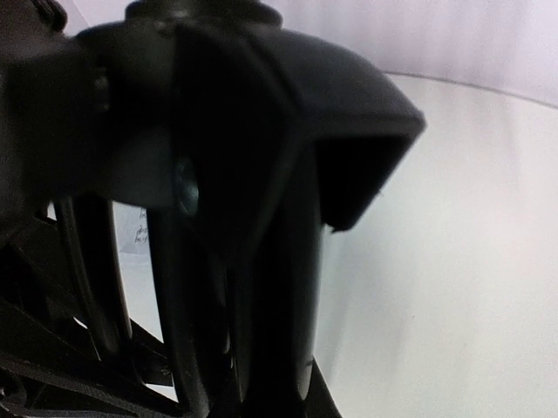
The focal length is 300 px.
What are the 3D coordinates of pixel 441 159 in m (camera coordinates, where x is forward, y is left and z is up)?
(0.357, -0.227, 0.067)

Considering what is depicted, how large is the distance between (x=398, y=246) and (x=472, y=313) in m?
0.12

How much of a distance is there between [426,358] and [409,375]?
0.082 feet

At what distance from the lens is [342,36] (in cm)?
45.3

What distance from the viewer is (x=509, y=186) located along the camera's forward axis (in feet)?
1.02

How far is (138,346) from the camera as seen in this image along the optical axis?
0.09 m

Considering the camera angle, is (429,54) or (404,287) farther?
(429,54)

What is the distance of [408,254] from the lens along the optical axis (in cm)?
30.9

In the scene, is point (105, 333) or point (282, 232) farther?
point (105, 333)

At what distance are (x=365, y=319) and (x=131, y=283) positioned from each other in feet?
0.99

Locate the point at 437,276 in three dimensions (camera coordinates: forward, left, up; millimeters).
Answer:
(289, -179, -73)

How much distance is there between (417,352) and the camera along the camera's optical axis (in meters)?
0.26

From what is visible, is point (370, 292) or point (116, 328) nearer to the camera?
point (116, 328)

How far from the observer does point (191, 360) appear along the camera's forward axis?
72 millimetres

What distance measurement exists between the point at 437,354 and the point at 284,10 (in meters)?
0.55

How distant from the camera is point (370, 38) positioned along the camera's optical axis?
0.44m

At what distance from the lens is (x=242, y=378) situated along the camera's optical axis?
62mm

